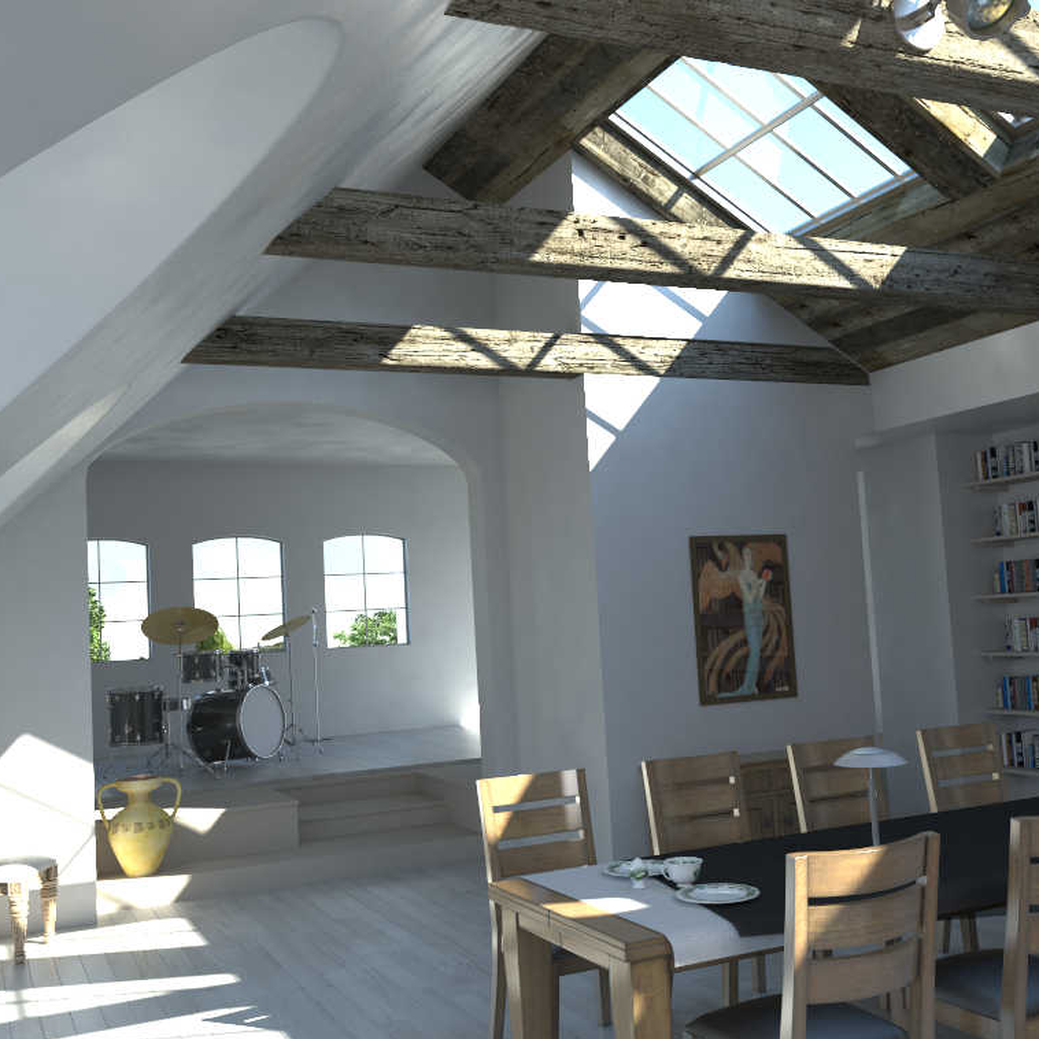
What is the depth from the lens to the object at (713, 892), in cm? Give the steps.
Opposite edges: (676, 893), (759, 893)
True size across the view: about 25.3 cm
Size in the image = 759 - 676 = 83 px
Focal length: about 1220 px
Depth = focal length * true size / size in the image = 1220 * 25.3 / 83 = 371.9 cm
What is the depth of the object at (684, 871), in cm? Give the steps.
Opposite edges: (661, 865), (701, 865)
True size across the view: about 12.7 cm
Size in the image = 701 - 661 = 40 px
Depth = focal length * true size / size in the image = 1220 * 12.7 / 40 = 387.4 cm
